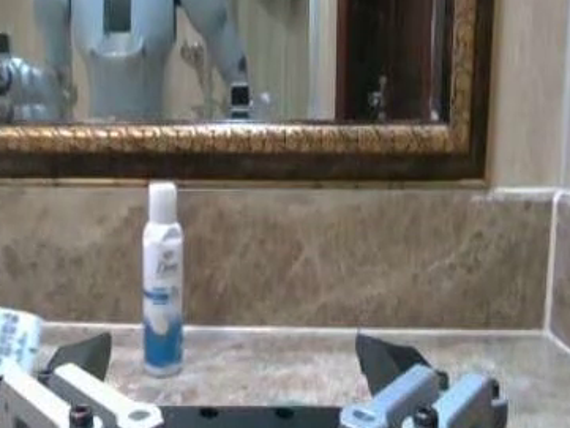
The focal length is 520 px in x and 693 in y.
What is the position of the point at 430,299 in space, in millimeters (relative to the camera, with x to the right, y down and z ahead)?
(162, 72, 621)

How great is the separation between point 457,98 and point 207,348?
0.338 meters

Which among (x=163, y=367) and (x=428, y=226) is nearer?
(x=163, y=367)

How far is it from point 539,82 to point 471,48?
82 millimetres

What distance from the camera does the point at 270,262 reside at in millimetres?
599

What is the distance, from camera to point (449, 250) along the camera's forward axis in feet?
2.020

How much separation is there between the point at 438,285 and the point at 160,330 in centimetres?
32.1

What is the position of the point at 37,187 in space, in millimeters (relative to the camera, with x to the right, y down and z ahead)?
(-289, -23, 563)

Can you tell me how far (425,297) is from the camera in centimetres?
62.0

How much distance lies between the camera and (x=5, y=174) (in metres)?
0.559

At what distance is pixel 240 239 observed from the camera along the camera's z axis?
0.592 metres

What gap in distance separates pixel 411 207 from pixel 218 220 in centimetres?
21.8

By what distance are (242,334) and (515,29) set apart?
0.391 m

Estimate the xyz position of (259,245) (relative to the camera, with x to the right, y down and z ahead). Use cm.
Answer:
(-3.1, 2.7, 59.5)

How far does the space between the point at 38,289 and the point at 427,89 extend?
481 mm

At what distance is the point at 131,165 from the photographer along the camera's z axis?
1.853 ft

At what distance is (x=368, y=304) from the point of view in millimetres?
615

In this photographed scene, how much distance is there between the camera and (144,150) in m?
0.556

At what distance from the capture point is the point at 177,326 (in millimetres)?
499
